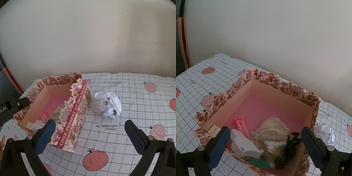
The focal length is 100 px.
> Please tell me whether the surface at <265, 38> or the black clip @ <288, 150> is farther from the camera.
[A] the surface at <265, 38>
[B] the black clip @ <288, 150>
A
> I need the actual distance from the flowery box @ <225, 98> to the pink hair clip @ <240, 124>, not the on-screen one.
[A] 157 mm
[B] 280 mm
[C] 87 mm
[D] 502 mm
C
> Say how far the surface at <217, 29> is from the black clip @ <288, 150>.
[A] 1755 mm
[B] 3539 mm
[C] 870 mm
C
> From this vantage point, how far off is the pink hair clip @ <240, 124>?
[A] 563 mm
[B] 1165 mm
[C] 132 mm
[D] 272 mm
D
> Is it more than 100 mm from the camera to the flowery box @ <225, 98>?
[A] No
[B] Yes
B
